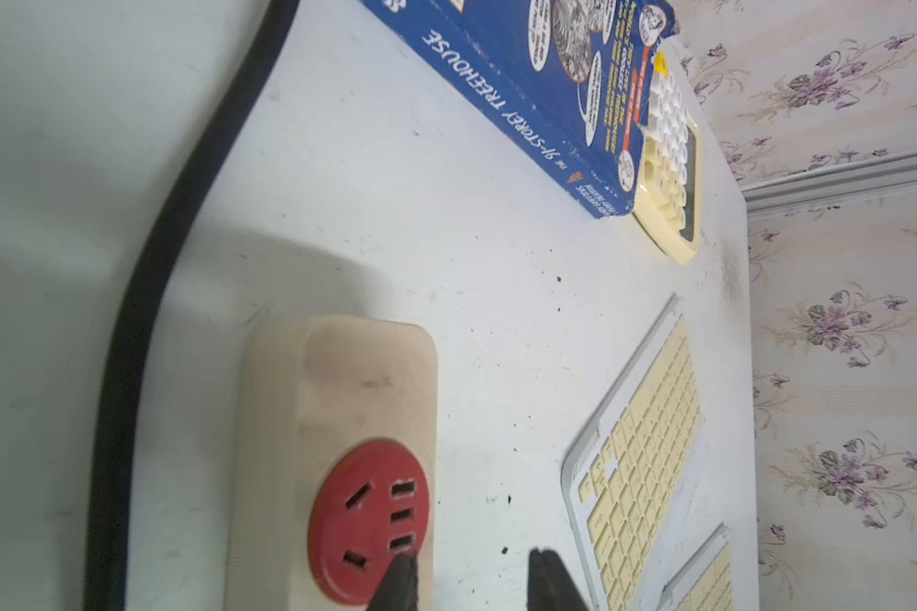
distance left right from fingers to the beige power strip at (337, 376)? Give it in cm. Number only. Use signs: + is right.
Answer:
-3.5
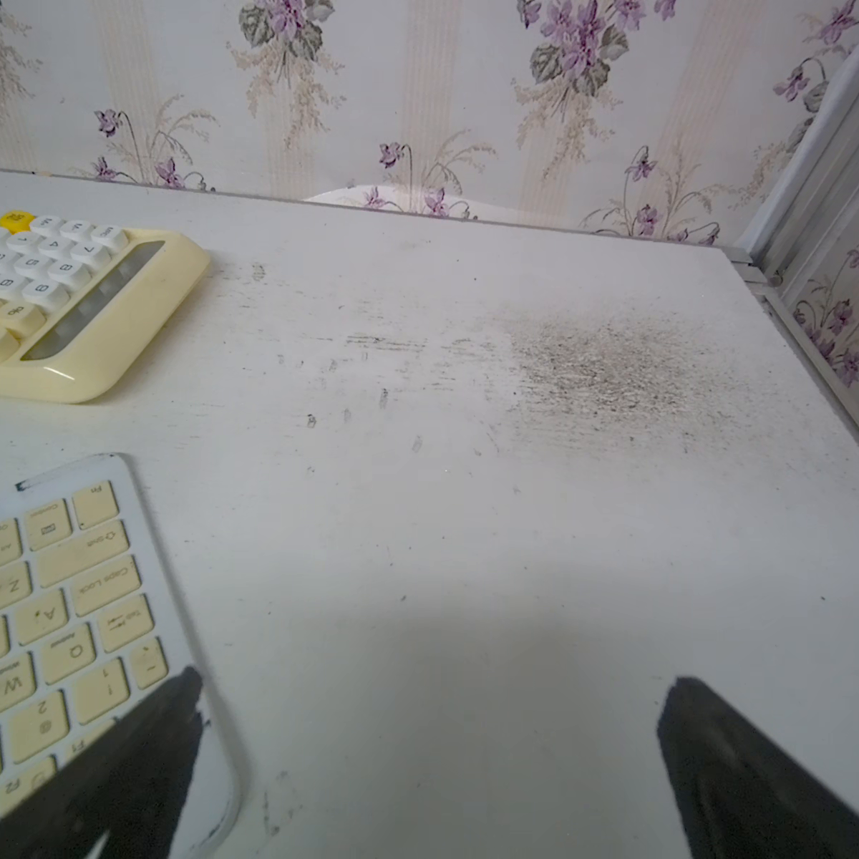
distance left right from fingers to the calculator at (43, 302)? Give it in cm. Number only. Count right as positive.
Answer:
-19.5
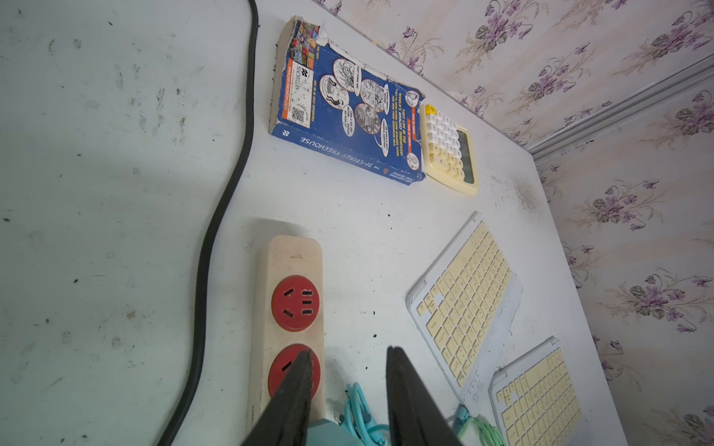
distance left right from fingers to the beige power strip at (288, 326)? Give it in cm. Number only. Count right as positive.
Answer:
-4.4
